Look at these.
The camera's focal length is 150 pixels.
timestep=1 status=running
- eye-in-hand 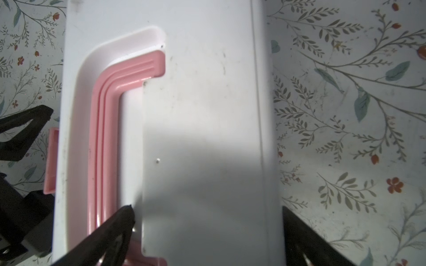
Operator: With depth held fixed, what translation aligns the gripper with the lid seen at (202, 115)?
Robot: Shift it 0.000 metres to the left and 0.058 metres up.
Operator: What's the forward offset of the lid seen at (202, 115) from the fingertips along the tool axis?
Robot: Estimated 0.013 metres.
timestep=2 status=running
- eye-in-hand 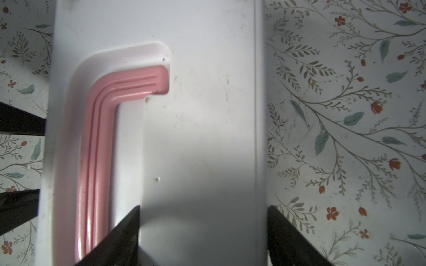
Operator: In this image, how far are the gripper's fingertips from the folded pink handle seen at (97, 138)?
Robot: It's 0.081 metres.
